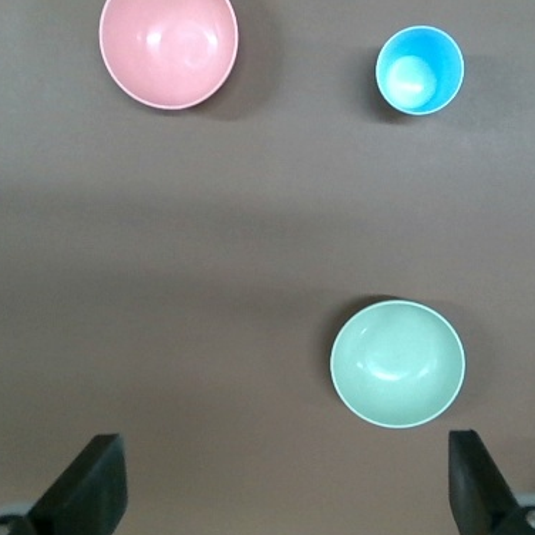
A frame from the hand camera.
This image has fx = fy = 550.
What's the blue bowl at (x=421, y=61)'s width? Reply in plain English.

I'd estimate 8.1cm.

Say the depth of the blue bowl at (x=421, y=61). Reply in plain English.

The camera is 54.2cm from the blue bowl at (x=421, y=61).

